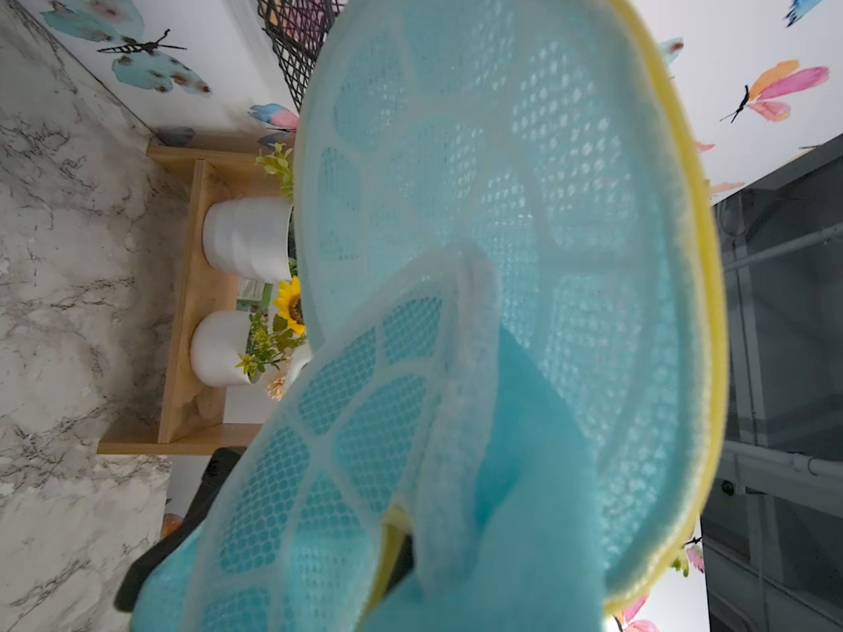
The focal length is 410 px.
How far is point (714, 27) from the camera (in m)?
0.431
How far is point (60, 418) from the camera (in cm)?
43.7
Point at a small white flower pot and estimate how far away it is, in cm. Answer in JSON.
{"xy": [246, 226], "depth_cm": 55.0}
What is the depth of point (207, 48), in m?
0.438
